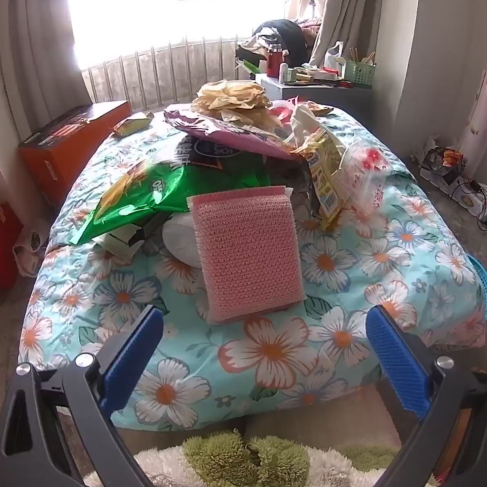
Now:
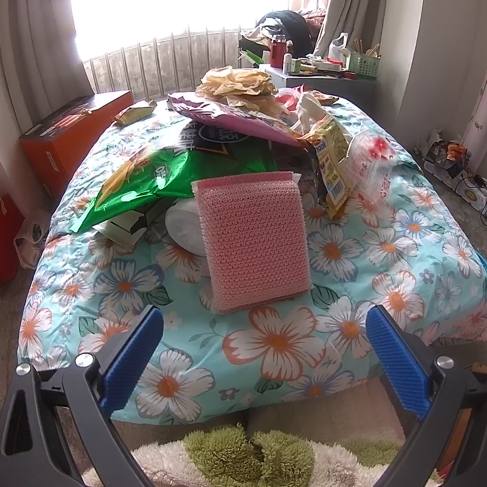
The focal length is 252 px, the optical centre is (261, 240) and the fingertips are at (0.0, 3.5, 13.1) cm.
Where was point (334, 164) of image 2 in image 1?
[327, 177]
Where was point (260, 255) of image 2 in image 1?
[253, 268]
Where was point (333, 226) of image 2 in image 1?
[326, 237]
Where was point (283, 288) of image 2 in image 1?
[277, 299]
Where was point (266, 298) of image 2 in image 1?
[260, 308]
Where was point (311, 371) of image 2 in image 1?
[304, 380]
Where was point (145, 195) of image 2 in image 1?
[142, 209]
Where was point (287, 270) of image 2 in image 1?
[280, 282]
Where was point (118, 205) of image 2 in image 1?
[116, 219]
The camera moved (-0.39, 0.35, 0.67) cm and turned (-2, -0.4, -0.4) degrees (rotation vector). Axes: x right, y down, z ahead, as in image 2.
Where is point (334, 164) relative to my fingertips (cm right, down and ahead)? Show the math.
Same point in image 1: (327, 177)
Lens distortion: small
With the camera's turn undone = (327, 177) rotated by (2, 0.4, 0.4) degrees = (330, 168)
Disparity in x = 330 - 334 = -4 px, too small to triangulate
Depth by eye ≈ 27.2 cm
Right of the camera ≈ 8.3 cm
Down from the camera ≈ -8.7 cm
Offset = (right, down, depth) - fingertips = (8.3, -8.7, 27.2) - (0.0, 3.5, 13.1) = (8.3, -12.2, 14.1) cm
Between the fingers? no
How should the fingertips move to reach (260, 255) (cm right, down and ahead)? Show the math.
Same point in image 1: (253, 268)
Lens distortion: small
With the camera's turn undone = (253, 268) rotated by (2, 0.4, 0.4) degrees = (255, 259)
Disparity in x = 255 - 260 = -5 px, too small to triangulate
Depth by eye ≈ 19.1 cm
Right of the camera = (x - centre x) * depth / focal length = (260 - 261) * 19.1 / 252 = -0.1 cm
Down from the camera = (y - centre y) * depth / focal length = (255 - 240) * 19.1 / 252 = 1.1 cm
Offset = (right, down, depth) - fingertips = (-0.1, 1.1, 19.1) - (0.0, 3.5, 13.1) = (-0.1, -2.4, 6.0) cm
Between the fingers? no
